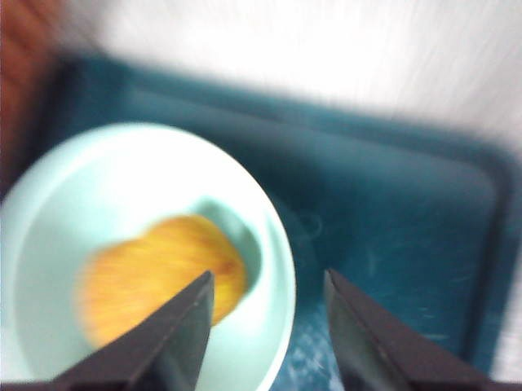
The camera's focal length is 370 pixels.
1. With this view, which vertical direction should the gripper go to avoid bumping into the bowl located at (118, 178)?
Down.
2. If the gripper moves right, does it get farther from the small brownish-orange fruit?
Yep.
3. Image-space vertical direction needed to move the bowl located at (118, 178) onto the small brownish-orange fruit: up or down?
Down.
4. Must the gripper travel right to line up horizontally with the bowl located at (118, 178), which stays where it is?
Nope.
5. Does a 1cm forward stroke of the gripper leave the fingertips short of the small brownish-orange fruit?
Yep.
